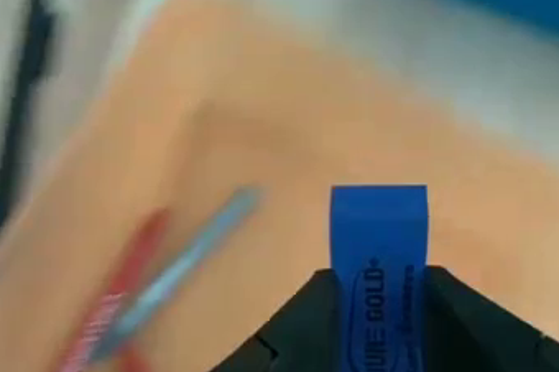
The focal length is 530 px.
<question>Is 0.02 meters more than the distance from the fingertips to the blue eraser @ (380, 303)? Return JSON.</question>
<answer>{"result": true}</answer>
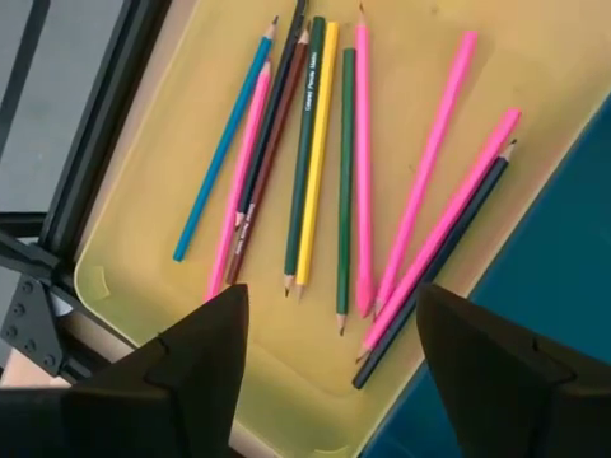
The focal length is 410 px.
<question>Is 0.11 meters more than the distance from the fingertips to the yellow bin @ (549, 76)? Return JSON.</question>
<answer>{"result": false}</answer>
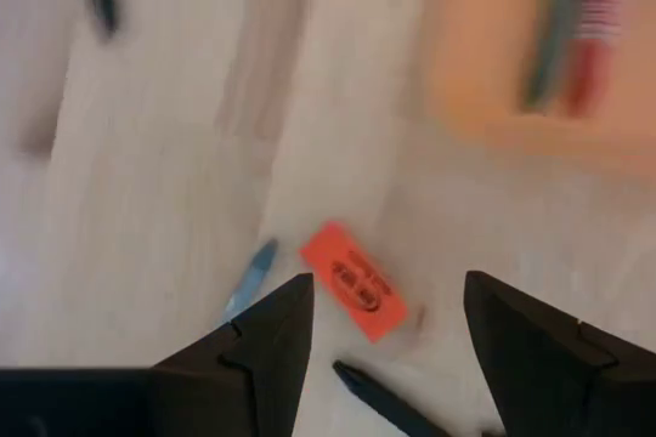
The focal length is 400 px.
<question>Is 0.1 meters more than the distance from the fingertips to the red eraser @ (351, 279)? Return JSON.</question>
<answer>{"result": true}</answer>
